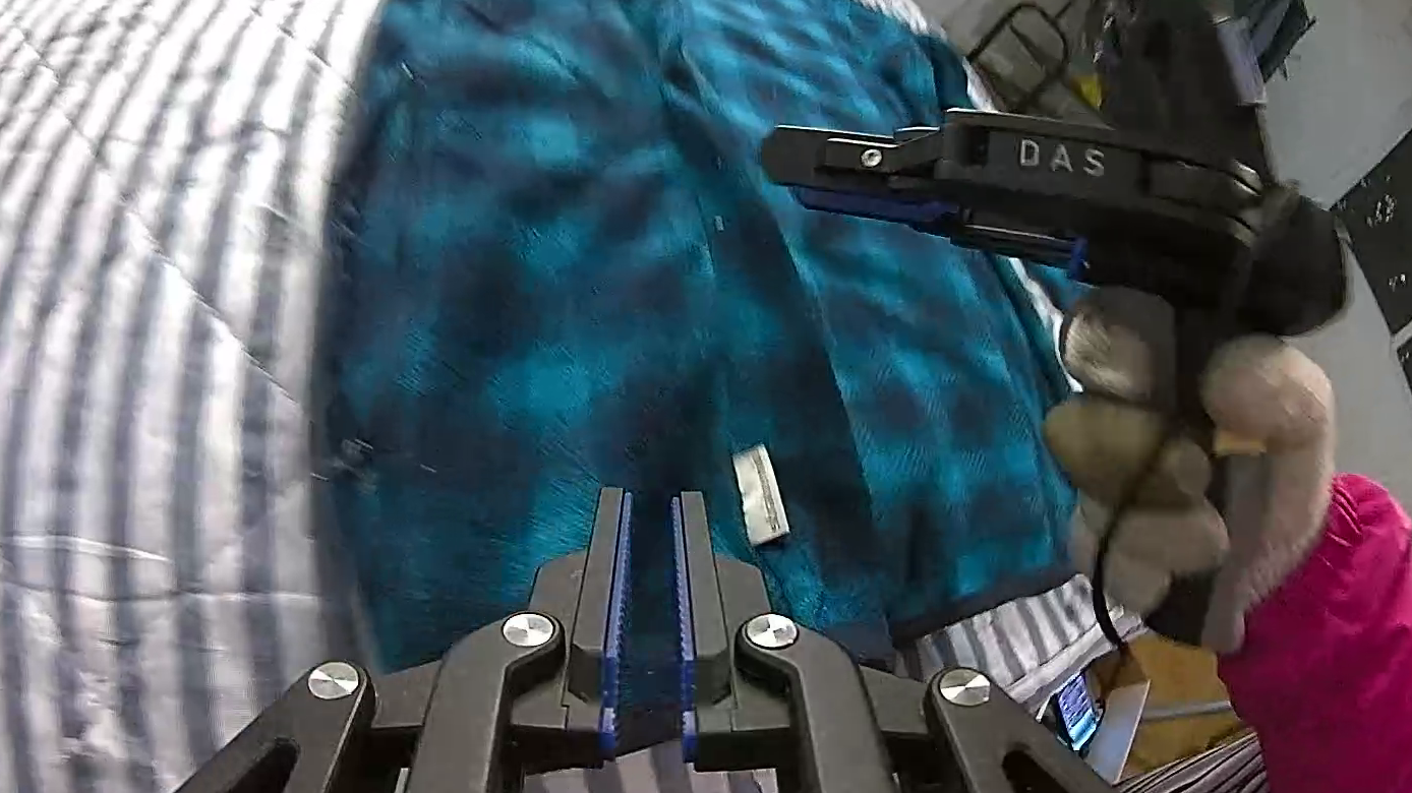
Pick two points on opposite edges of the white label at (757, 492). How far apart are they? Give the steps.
True size ≈ 3.1 cm
Opposite edges: (746, 451), (771, 543)
Size in the image = √((771 − 746)² + (543 − 451)²) = 95 px
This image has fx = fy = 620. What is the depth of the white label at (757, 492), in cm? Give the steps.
Distance = focal length × true size / size in the image = 620 × 3.1 / 95 = 20.2 cm
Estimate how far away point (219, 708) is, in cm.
10.7
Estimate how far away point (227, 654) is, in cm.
11.5
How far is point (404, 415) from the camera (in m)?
0.158
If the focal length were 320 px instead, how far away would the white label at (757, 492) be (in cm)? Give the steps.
Distance = focal length × true size / size in the image = 320 × 3.1 / 95 = 10.4 cm
